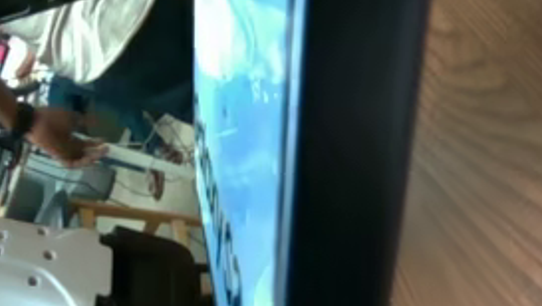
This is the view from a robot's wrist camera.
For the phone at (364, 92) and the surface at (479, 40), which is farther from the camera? surface at (479, 40)
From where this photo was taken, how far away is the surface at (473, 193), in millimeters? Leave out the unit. 372
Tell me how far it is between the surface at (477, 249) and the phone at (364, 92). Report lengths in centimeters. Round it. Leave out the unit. 34
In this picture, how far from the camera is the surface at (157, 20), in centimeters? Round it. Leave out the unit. 100
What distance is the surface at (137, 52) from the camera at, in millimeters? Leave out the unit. 1016
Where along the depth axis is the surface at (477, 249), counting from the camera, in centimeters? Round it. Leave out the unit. 36
